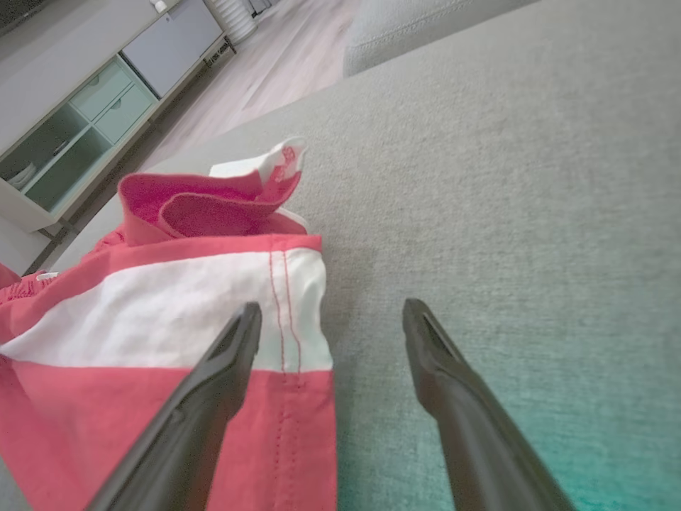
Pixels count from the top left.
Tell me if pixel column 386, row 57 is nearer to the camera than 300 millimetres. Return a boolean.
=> false
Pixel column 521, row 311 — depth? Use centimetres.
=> It's about 11 centimetres away.
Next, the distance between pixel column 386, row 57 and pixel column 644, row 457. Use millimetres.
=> Roughly 531 millimetres in a straight line.
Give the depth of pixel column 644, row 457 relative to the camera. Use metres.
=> It's about 0.08 metres away.
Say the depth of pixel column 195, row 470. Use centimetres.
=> Close to 6 centimetres.
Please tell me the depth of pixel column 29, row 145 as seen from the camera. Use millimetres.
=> That's 1719 millimetres.
